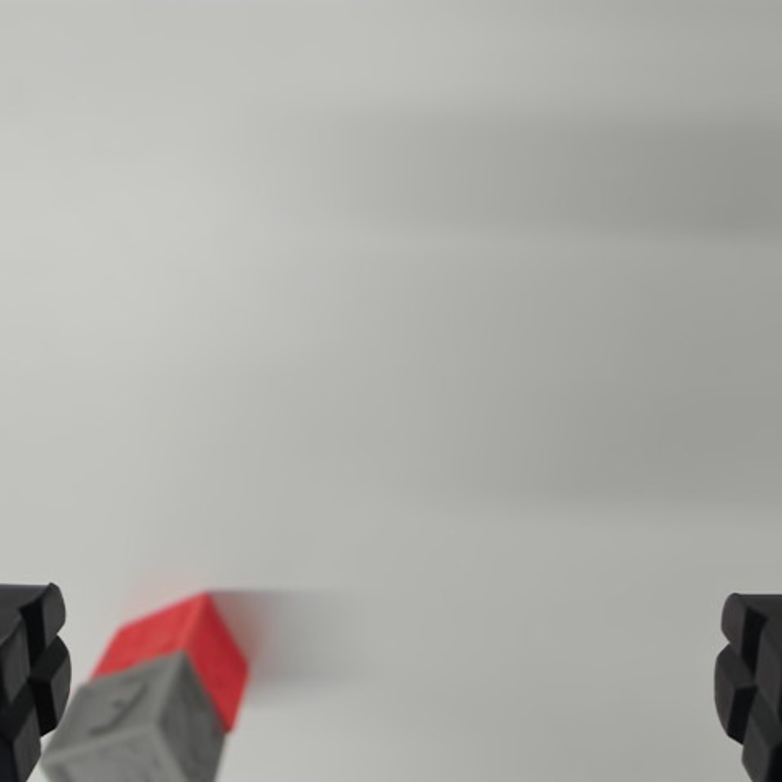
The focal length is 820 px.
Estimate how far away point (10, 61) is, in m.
0.369
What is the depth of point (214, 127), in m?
0.378
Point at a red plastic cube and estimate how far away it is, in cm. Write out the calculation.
Pixel: (191, 647)
Endpoints: (124, 624), (248, 674)
Span in pixels = √((248 − 124)² + (674 − 624)²) = 134 px
Real span ≈ 7.1 cm
Distance = focal length × real span ÷ span in pixels = 820 × 7.1 ÷ 134 = 43.4 cm
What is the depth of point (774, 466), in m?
0.429
